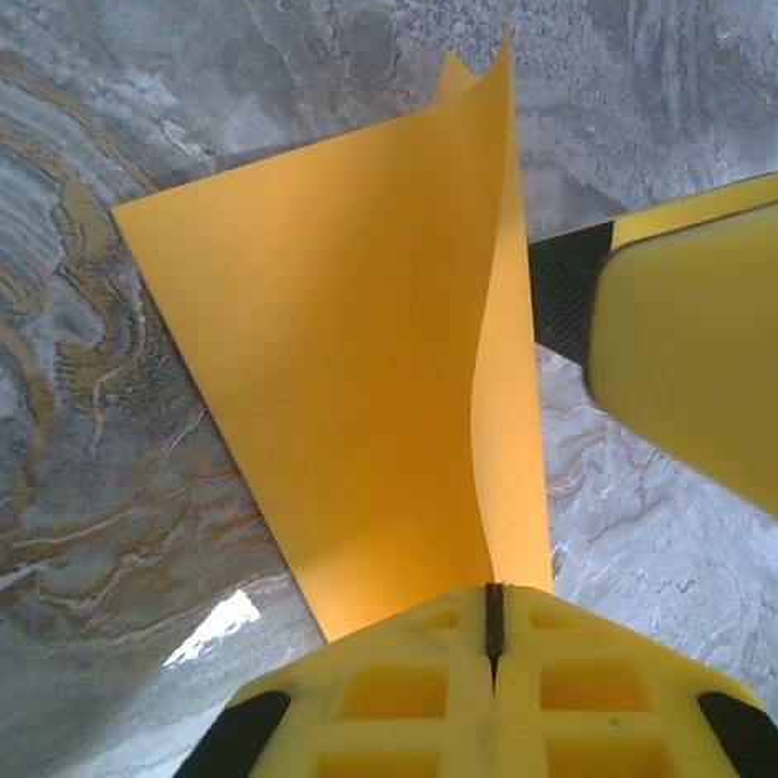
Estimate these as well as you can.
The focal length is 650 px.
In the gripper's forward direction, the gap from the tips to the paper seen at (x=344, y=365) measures 26 millimetres.
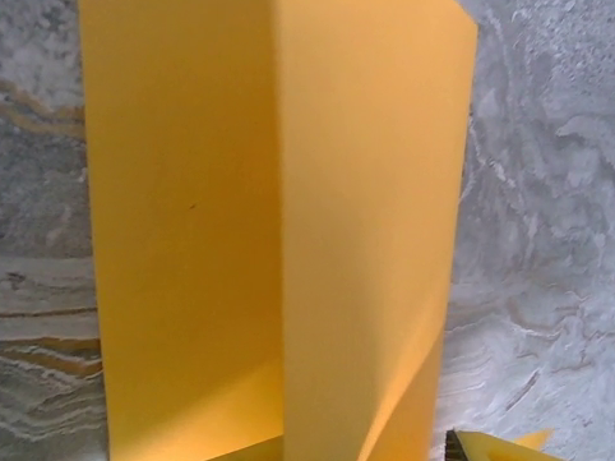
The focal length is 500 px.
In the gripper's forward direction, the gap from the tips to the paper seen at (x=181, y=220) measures 14 millimetres.
